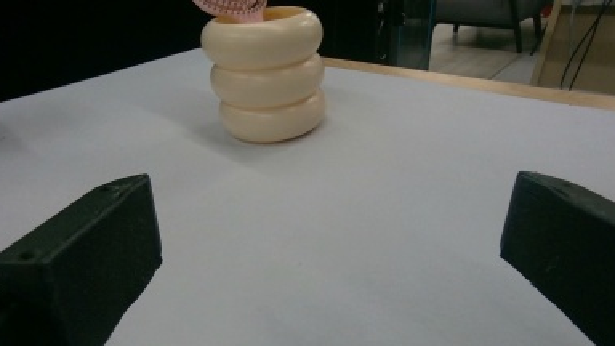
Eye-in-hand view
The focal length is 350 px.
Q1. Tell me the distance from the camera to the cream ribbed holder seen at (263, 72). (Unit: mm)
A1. 278

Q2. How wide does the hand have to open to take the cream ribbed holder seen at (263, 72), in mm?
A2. 96

